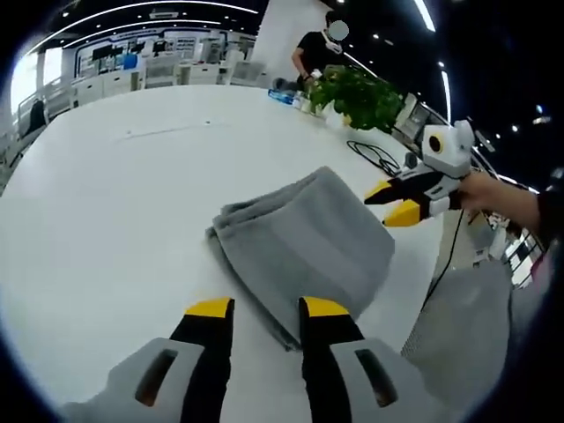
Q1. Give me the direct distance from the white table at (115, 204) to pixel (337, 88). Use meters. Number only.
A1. 0.730

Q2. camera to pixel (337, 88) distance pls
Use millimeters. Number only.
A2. 547

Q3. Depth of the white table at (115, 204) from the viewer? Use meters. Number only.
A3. 0.184

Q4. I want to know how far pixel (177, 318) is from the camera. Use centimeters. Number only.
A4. 13.3

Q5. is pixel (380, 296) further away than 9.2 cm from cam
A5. Yes

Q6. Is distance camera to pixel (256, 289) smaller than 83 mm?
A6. No

